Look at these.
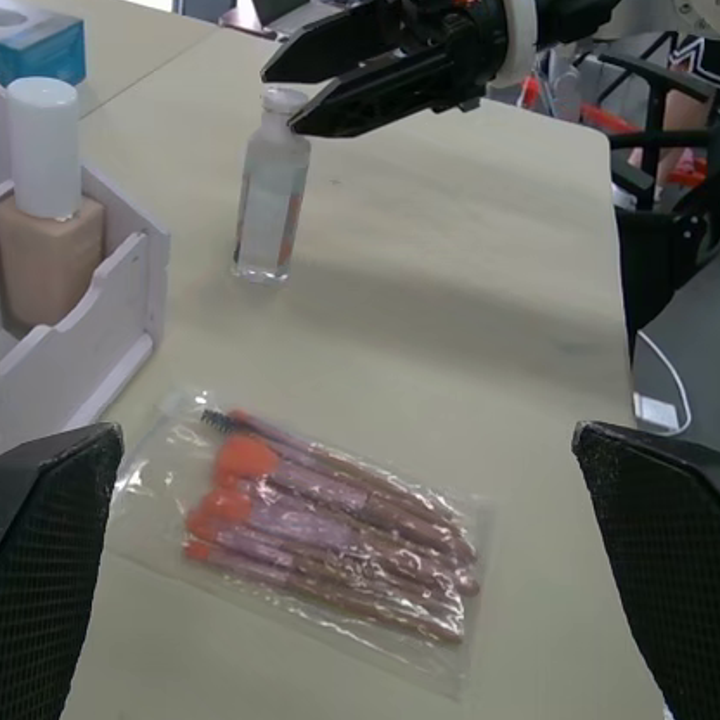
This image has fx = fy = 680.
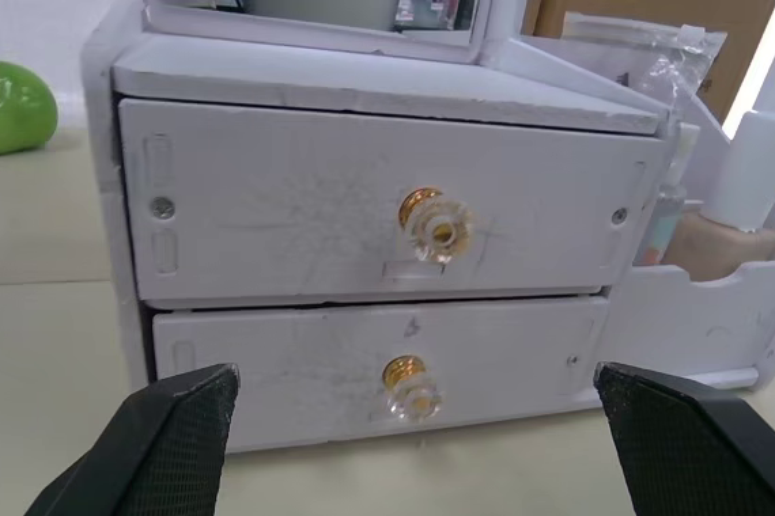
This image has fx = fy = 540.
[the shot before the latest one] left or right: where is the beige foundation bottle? Left
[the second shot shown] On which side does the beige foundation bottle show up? Right
